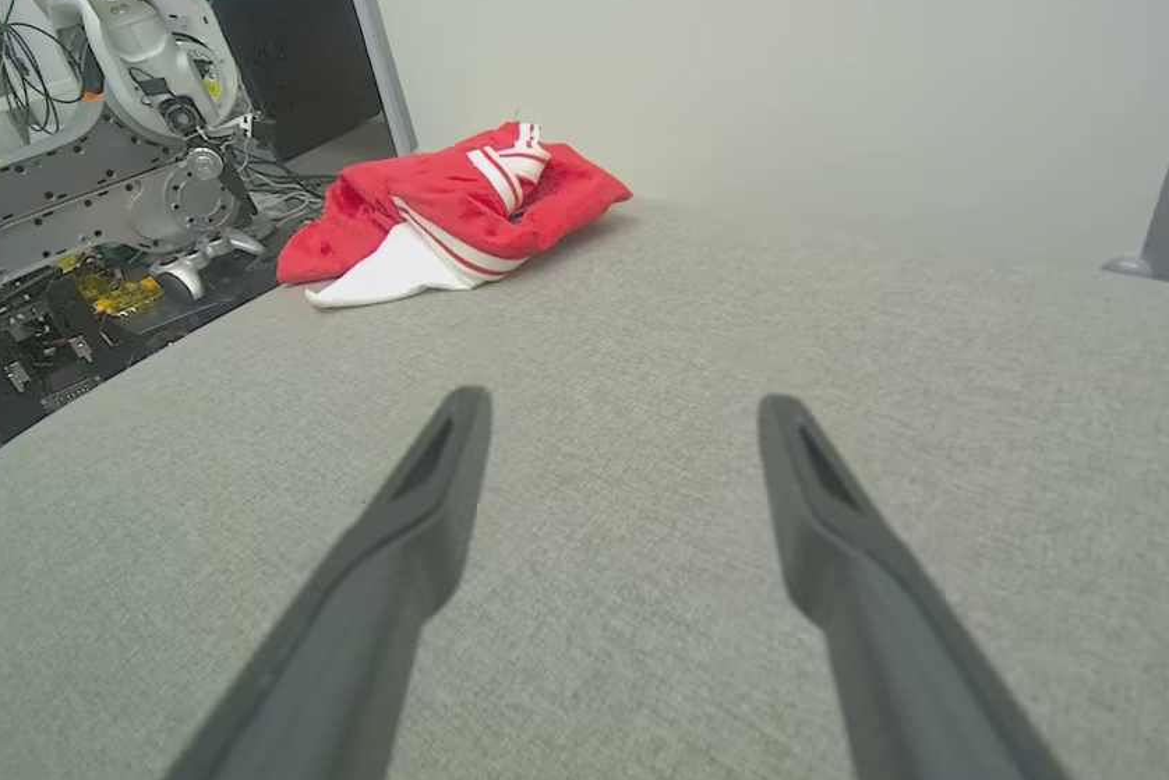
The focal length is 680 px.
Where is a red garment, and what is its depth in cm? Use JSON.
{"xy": [500, 176], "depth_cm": 41.3}
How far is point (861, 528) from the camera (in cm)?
8.0
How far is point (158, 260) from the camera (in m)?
1.011
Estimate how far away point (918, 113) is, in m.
0.609
